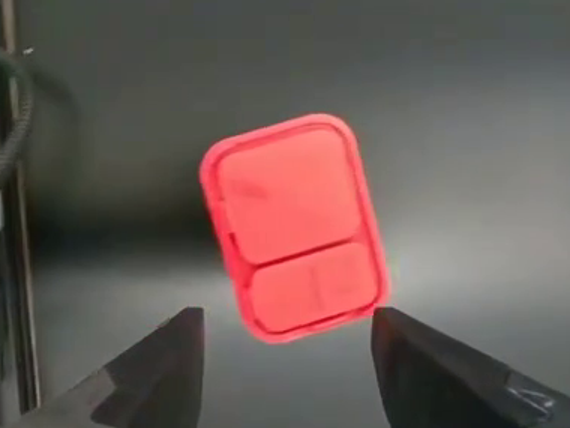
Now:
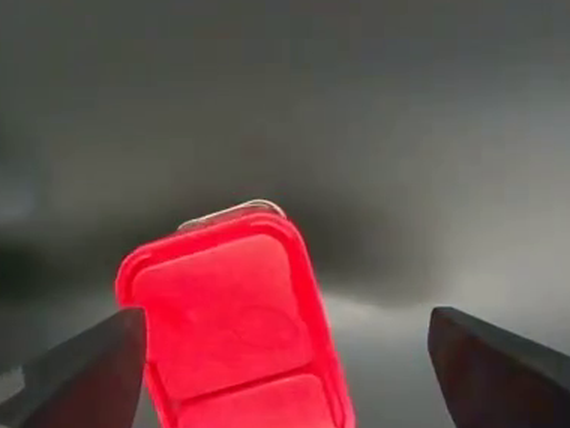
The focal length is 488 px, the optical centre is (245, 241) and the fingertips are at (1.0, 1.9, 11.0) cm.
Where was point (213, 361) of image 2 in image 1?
[282, 230]
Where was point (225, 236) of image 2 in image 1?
[295, 131]
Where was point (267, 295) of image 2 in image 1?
[327, 178]
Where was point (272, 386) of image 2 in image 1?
[326, 254]
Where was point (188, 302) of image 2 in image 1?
[264, 181]
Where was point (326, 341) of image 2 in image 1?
[368, 218]
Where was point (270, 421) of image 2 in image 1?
[324, 282]
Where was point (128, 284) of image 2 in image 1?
[213, 169]
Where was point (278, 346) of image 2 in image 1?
[333, 218]
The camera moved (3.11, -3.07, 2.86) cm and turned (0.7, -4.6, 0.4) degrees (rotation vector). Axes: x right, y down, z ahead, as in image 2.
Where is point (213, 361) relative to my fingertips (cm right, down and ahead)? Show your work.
Match in image 1: (282, 230)
Lens distortion: small
With the camera's turn undone = (282, 230) rotated by (-0.7, 4.6, -0.4) degrees = (322, 235)
Disparity in y = 235 - 361 = -126 px
Pixels from centre = 235 - 241 = -6 px
Depth = (focal length · move down - pixels from centre · move ahead) / disparity = (488 · (-3.07) - (-6) · 2.86) / (-126) = (-1498.16 - (-17.16)) / (-126) = -1481 / (-126) = 11.8 cm
Right of the camera = (x - centre x) · depth / focal length = (213 - 245) · 11.8 / 488 = -0.8 cm
Down from the camera = (y - centre y) · depth / focal length = (361 - 241) · 11.8 / 488 = 2.9 cm
From the fingertips = (right, down, depth) - fingertips = (-0.8, 2.9, 11.8) - (1.0, 1.9, 11.0) = (-1.8, 1.0, 0.8) cm
Between the fingers? maybe
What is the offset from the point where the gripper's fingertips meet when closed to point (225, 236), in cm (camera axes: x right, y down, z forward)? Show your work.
Match in image 1: (295, 131)
Lens distortion: small
With the camera's turn undone = (295, 131) rotated by (-0.7, 4.6, -0.4) degrees = (334, 136)
Disparity in x = 334 - 225 = 109 px
Pixels from centre = 334 - 245 = 89 px
Depth = (focal length · move right - pixels from centre · move ahead) / disparity = (488 · 3.11 - 89 · 2.86) / 109 = (1517.68 - 254.54) / 109 = 1263.14 / 109 = 11.6 cm
Right of the camera = (x - centre x) · depth / focal length = (225 - 245) · 11.6 / 488 = -0.5 cm
Down from the camera = (y - centre y) · depth / focal length = (236 - 241) · 11.6 / 488 = -0.1 cm
From the fingertips = (right, down, depth) - fingertips = (-0.5, -0.1, 11.6) - (1.0, 1.9, 11.0) = (-1.5, -2.0, 0.6) cm
Between the fingers? maybe
